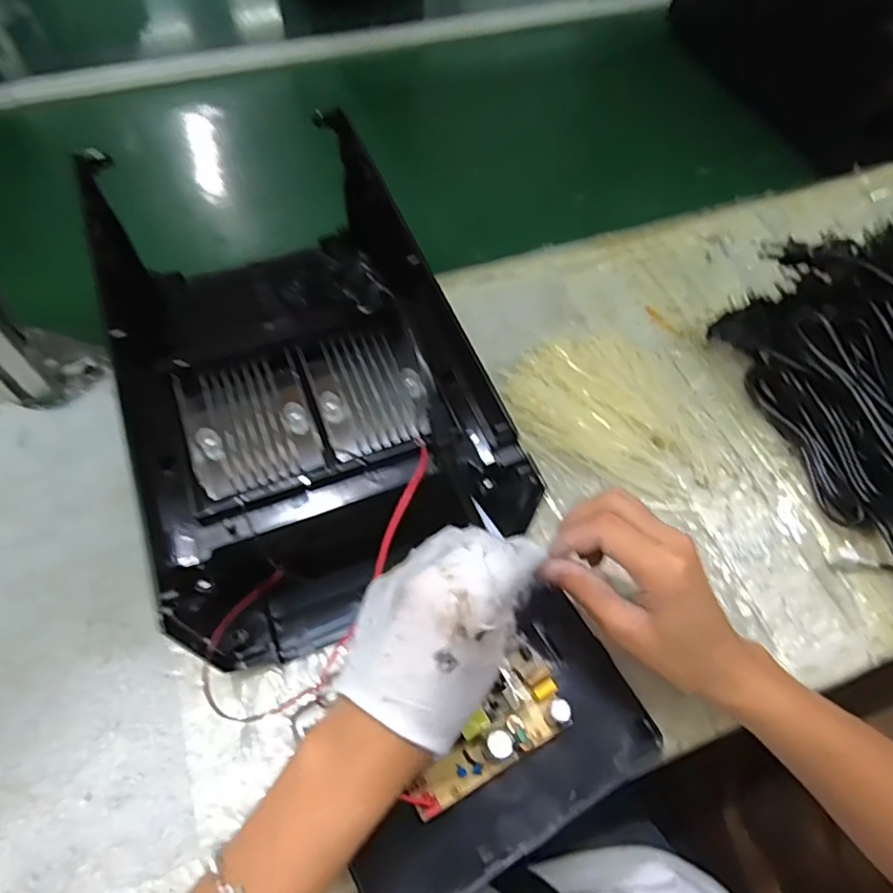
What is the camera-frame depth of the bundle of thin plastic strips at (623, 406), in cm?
48.0
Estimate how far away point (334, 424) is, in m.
0.35
